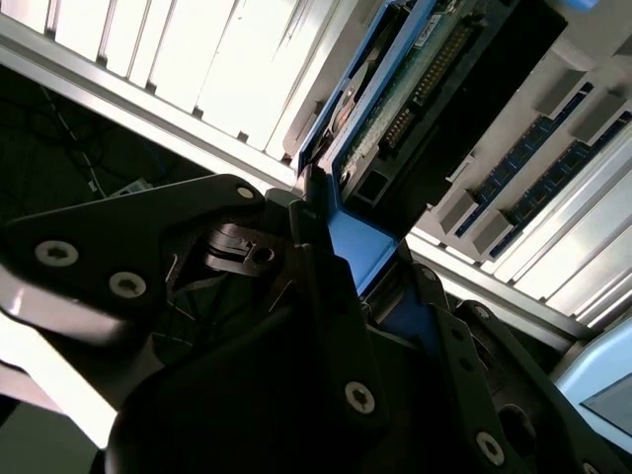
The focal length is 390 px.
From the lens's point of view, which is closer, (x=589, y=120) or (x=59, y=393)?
(x=59, y=393)

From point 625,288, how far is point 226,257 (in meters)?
0.411

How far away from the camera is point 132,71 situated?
0.980 ft

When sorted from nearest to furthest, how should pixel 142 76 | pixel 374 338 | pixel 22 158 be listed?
pixel 374 338 → pixel 142 76 → pixel 22 158

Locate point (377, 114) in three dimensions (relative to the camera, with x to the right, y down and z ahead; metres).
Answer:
(0.023, -0.044, 0.143)

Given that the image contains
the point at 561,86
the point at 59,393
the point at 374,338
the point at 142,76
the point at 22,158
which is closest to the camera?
the point at 59,393

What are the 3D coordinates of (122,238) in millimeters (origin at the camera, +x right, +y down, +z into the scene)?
(-37, 1, 76)

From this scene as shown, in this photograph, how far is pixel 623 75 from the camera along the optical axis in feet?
0.880

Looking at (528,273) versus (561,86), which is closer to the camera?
(561,86)

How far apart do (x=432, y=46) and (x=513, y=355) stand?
0.093 metres

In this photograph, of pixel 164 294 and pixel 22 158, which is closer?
pixel 164 294

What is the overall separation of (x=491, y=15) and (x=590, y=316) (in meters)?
0.385

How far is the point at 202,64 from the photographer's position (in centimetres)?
29.4

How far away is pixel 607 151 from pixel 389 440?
33.9 centimetres

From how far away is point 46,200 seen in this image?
1285 mm

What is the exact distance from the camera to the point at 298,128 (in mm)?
305

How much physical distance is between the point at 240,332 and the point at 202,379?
0.014 meters

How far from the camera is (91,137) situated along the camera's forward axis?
118.4 cm

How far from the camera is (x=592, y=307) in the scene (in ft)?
1.237

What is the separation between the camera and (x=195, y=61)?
29.3 cm

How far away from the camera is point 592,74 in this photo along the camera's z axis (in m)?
0.255

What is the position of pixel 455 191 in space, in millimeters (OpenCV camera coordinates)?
(114, -36, 316)

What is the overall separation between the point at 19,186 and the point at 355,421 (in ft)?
5.123
